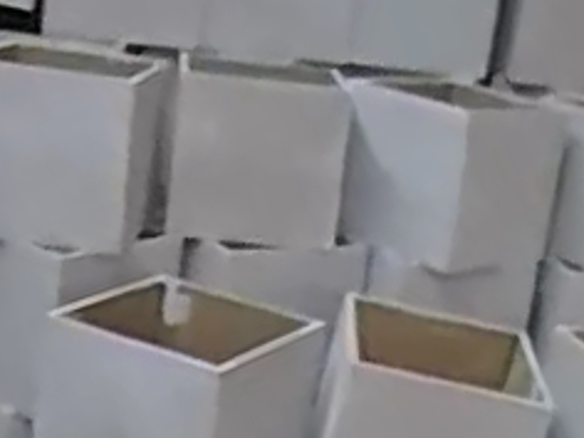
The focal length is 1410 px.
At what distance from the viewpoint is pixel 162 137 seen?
0.94 meters

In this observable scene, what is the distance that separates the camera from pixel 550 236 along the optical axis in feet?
3.26

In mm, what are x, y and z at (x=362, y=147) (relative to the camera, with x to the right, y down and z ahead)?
(46, -47, 923)

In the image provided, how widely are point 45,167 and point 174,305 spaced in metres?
0.17

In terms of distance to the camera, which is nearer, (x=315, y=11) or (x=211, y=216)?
(x=211, y=216)

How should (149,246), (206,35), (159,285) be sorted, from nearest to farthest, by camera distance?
(159,285) → (149,246) → (206,35)

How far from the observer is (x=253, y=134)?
2.988ft

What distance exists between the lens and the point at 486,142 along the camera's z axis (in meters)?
0.96

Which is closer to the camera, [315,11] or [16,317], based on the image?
[16,317]

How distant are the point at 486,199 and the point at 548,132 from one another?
0.225ft

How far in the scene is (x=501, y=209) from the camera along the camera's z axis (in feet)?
3.18

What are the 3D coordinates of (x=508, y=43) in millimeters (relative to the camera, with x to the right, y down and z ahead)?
(171, -139, 1115)

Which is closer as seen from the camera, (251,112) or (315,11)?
(251,112)

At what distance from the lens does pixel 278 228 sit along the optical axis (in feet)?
3.09

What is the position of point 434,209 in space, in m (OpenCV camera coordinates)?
(0.095, -0.007, 0.944)

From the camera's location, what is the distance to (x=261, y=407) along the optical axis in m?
0.74

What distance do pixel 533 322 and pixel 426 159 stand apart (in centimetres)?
15.6

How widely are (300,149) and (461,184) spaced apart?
0.367ft

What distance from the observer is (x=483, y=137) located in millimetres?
960

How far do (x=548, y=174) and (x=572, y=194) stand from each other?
22mm

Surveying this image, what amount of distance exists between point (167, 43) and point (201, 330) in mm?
292

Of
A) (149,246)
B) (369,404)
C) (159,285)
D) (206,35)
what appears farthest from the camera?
(206,35)

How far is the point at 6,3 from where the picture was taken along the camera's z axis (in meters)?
0.99
